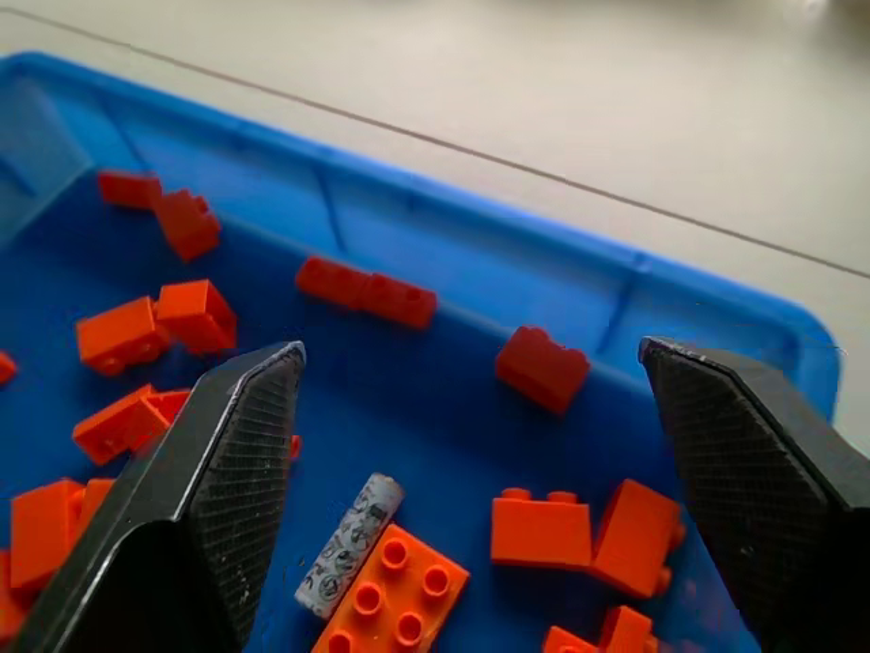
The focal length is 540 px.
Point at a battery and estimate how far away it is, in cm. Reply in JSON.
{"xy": [321, 591], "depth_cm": 16.7}
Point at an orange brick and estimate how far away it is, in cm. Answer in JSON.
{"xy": [400, 599], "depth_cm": 16.5}
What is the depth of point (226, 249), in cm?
25.1
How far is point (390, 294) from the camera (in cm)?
22.2
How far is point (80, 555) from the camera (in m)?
0.053
